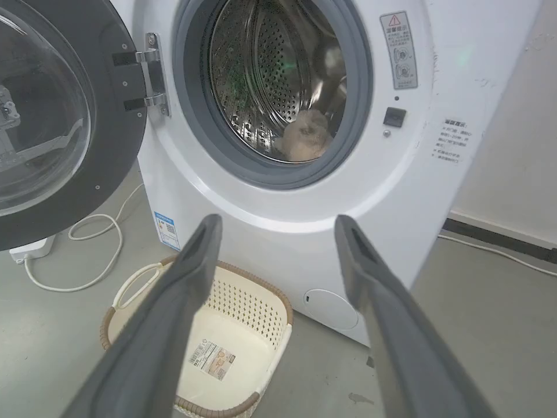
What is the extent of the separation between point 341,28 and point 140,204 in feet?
2.918

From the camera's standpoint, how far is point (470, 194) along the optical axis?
850mm

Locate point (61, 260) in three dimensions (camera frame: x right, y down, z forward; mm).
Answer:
(-607, 144, 762)

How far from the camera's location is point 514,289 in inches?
29.59

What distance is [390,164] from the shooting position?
15.09 inches

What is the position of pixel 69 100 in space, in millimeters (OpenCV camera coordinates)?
(-273, -143, 354)

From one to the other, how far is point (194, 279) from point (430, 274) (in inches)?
33.33

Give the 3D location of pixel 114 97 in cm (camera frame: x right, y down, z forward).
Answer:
(-27.3, -18.6, 45.5)

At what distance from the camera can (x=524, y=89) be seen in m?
0.669

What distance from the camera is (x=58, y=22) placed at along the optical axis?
0.358 meters

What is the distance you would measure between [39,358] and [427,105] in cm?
81.7

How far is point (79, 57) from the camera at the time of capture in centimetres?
39.4

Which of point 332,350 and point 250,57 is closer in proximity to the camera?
point 332,350

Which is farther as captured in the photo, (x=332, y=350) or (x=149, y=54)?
(x=332, y=350)

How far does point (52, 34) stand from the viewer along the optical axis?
0.357 metres

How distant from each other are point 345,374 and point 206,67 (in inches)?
25.69

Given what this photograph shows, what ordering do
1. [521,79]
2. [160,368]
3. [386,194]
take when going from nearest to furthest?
1. [160,368]
2. [386,194]
3. [521,79]

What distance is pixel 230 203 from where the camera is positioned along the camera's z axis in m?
0.579

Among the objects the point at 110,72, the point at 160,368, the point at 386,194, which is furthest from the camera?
the point at 110,72

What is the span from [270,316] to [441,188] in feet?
1.269

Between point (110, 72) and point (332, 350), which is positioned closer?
point (110, 72)

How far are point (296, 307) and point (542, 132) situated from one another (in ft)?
2.428

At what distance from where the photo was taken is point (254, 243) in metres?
0.581
